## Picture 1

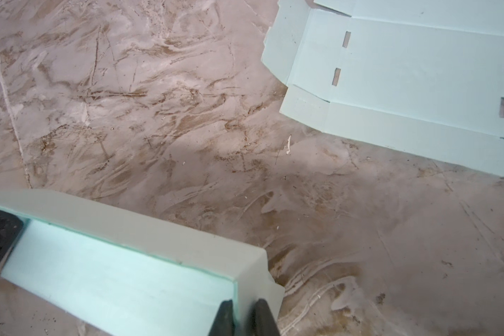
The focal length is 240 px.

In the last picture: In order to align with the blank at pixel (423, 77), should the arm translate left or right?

Right

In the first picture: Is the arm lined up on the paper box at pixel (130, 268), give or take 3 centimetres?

No

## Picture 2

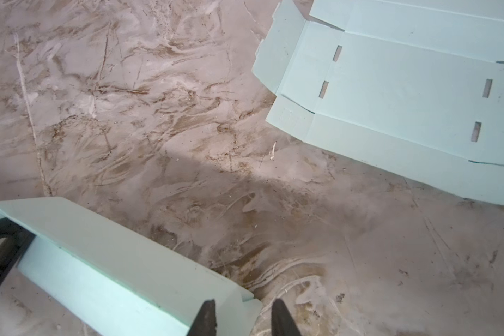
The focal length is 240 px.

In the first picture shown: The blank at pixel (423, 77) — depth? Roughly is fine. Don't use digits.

Twenty-three centimetres

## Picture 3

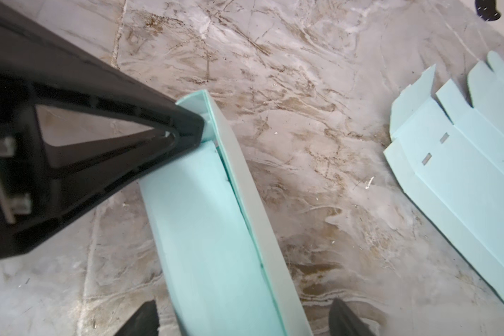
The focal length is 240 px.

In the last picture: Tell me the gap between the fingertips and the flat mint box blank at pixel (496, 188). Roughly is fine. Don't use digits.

Thirty-five centimetres

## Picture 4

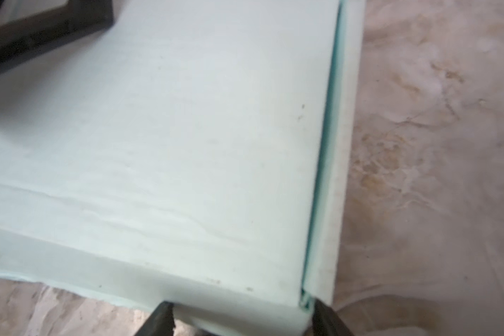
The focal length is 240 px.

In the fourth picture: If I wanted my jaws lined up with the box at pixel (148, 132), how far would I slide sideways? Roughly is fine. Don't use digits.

Left three centimetres

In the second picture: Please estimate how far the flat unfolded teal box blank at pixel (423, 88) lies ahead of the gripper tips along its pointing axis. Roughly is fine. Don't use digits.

Nineteen centimetres

